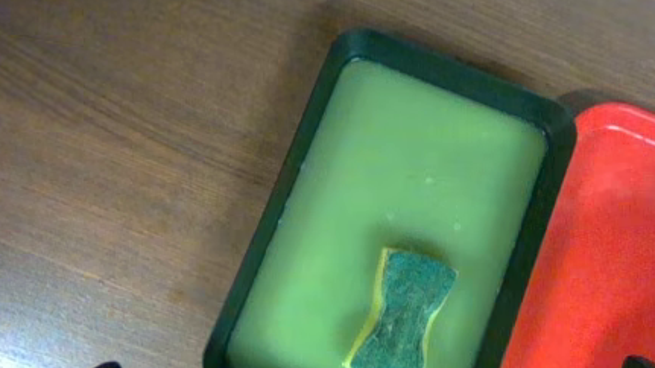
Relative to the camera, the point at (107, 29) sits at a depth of 40.8 cm.
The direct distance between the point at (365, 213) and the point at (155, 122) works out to 17.4 cm.
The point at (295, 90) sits 39.4 cm from the camera.
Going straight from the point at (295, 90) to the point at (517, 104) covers 17.1 cm.
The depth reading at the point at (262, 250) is 35.4 cm.
